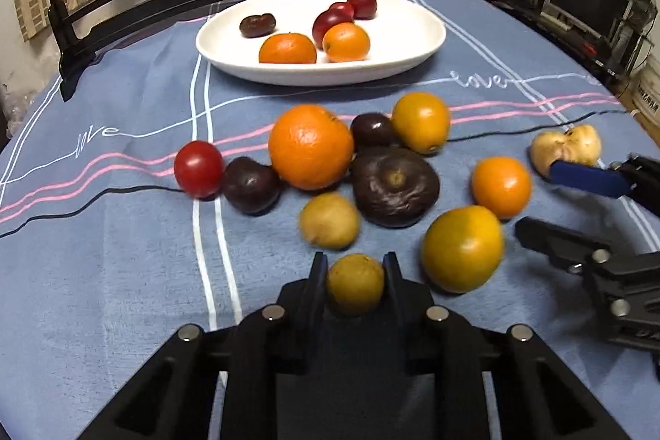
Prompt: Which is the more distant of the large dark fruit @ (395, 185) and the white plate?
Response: The white plate.

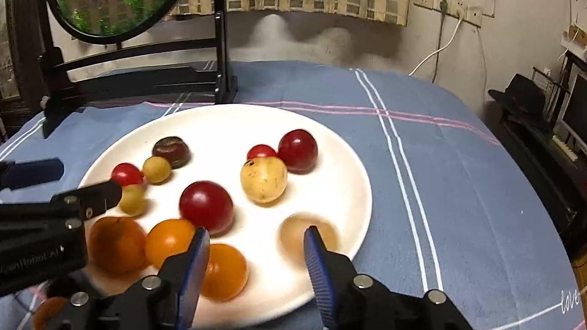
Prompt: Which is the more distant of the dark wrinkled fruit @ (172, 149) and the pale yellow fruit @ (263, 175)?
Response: The dark wrinkled fruit.

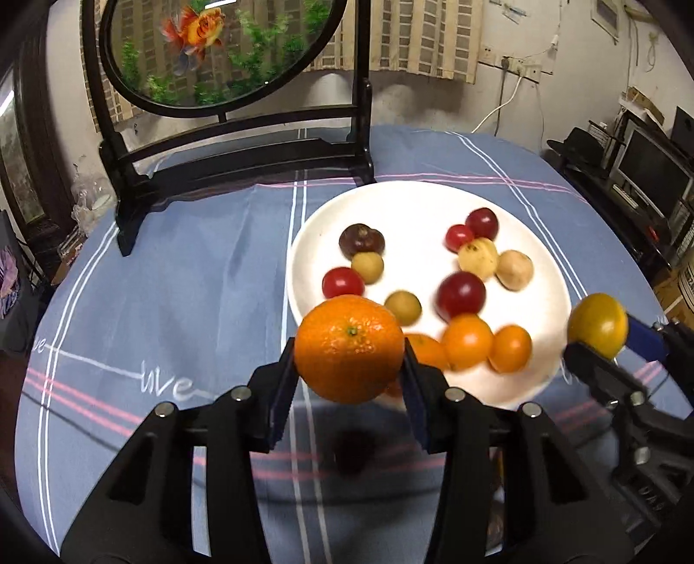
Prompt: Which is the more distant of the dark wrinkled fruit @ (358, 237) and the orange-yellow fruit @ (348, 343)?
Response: The dark wrinkled fruit.

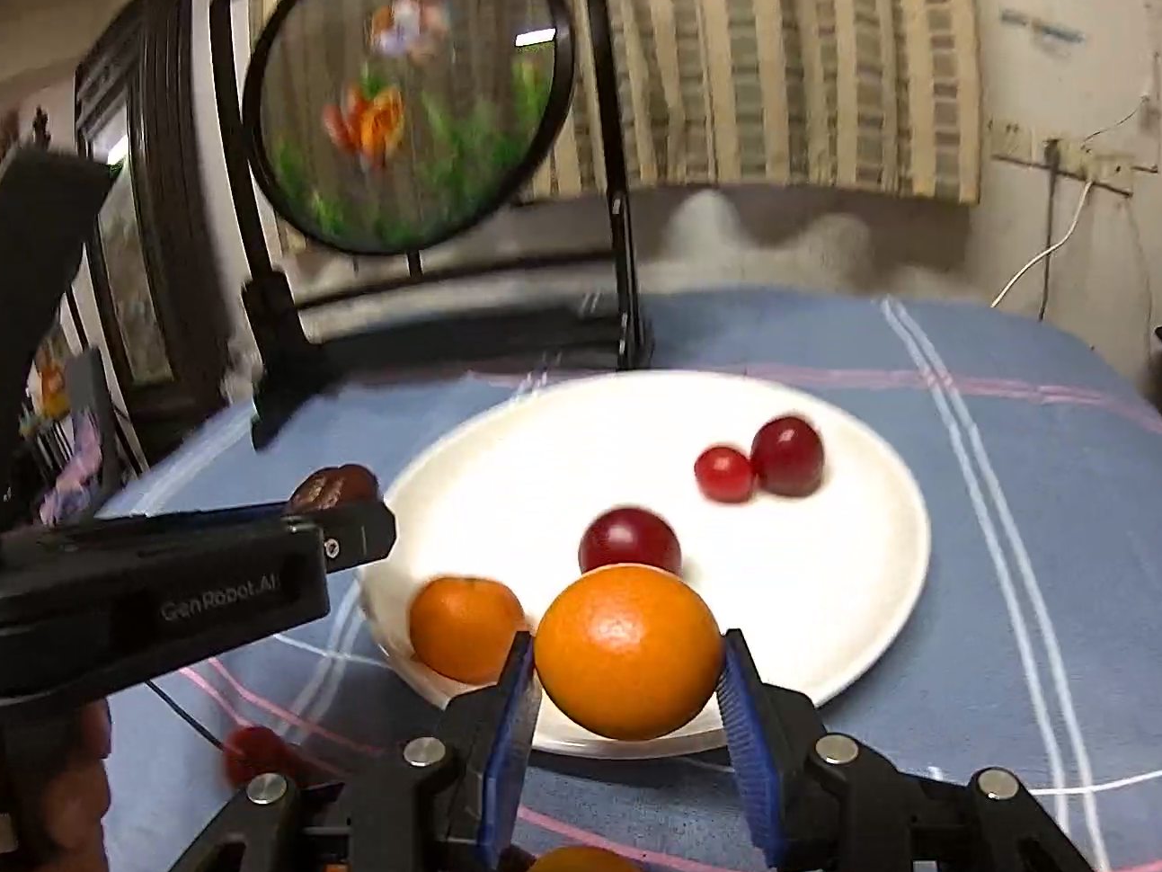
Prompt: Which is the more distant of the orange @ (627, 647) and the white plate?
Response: The white plate.

